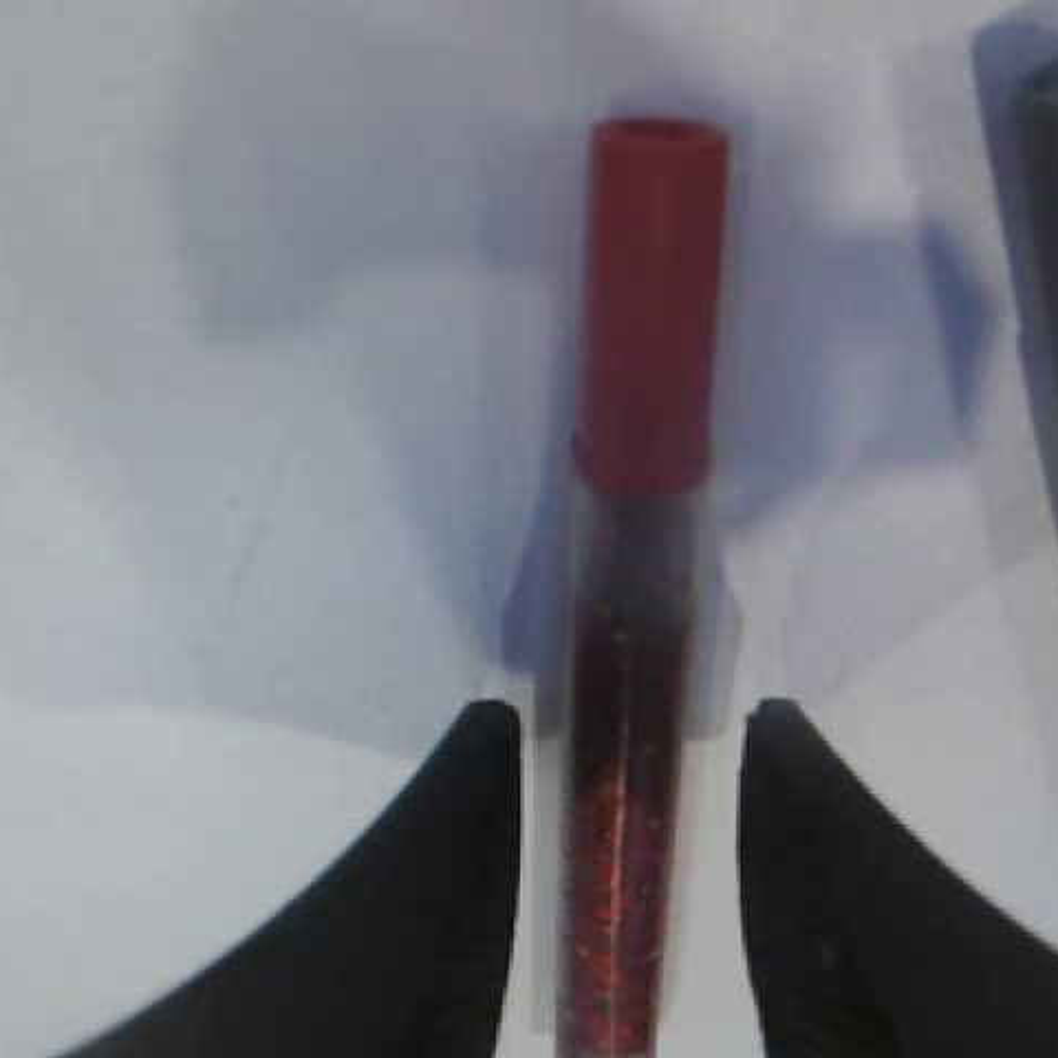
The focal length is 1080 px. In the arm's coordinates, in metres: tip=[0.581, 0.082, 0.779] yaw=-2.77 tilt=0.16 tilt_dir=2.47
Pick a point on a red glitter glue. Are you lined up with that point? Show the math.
Red glitter glue: pixel (631, 662)
Where the gripper would land: (631, 779)
Gap right in the image ≈ 0.000 m
Gap up in the image ≈ 0.016 m
Image right, in the arm's axes = (cos(yaw), sin(yaw)) = (cos(-2.77), sin(-2.77)) = (-0.932, -0.363)
Image up, in the arm's axes = (-sin(yaw), cos(yaw)) = (0.363, -0.932)
Move = gap right · image right + gap up · image up = 0.000 · (-0.932, -0.363) + 0.016 · (0.363, -0.932) = (0.006, -0.015) m
New position = tip + move = (0.581, 0.082) + (0.006, -0.015) = (0.587, 0.067) m
Distance to move = √(0.006² + (-0.015)²) = 0.016 m
Lined up (within 0.02 m)? 0.016 < 0.02, so yes
